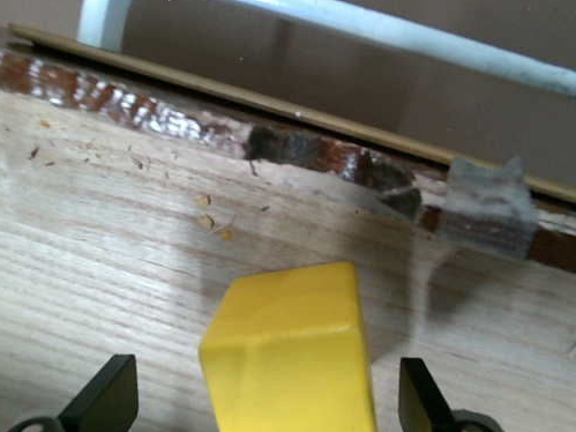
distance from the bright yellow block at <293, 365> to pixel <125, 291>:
0.092m.
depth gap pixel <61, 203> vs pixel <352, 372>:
0.052m.
